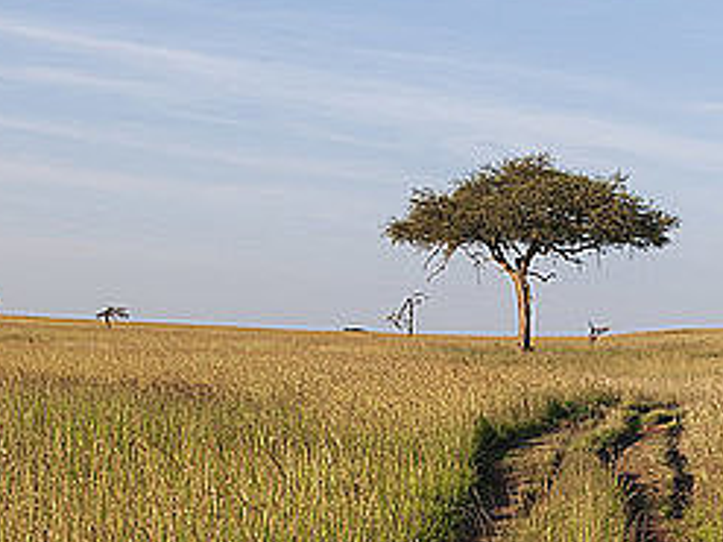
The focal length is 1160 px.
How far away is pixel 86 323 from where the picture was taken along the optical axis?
7974 centimetres

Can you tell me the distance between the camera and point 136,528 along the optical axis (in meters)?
6.88

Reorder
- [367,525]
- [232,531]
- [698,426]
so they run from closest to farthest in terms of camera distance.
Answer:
[232,531] < [367,525] < [698,426]

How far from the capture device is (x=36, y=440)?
1164 centimetres

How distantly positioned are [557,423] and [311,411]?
15.1 ft

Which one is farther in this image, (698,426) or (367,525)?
(698,426)

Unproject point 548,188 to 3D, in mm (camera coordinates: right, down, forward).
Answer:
(7082, -3086, 43414)

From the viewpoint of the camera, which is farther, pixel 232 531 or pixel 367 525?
pixel 367 525

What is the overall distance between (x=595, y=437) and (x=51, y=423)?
21.4 ft

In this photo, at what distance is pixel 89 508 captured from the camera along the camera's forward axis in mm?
7801

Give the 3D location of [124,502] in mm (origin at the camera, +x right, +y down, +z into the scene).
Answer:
(-1471, 1468, 7792)

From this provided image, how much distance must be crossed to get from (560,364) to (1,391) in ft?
56.7

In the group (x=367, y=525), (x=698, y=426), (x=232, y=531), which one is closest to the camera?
(x=232, y=531)

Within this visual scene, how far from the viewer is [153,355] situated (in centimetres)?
2872

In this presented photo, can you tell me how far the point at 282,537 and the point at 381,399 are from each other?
861cm

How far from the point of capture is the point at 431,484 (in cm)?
1049

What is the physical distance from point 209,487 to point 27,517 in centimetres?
122

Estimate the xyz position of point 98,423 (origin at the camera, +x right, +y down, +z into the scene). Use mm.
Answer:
(-2681, 1579, 12780)

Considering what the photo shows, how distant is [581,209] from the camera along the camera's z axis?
4367 centimetres

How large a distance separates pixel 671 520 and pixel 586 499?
1414 millimetres

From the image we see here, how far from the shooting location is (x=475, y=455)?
13.5m

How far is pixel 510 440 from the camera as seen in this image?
49.9 feet
